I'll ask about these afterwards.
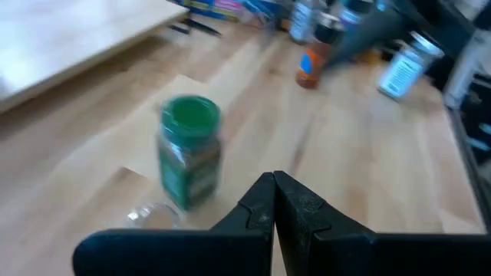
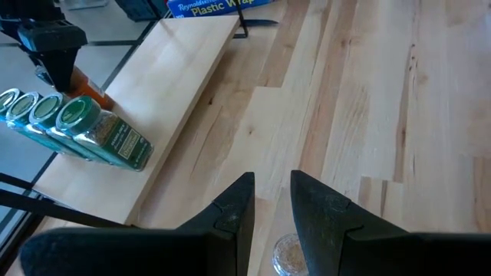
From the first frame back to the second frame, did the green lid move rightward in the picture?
no

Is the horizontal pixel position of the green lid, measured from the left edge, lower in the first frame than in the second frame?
no

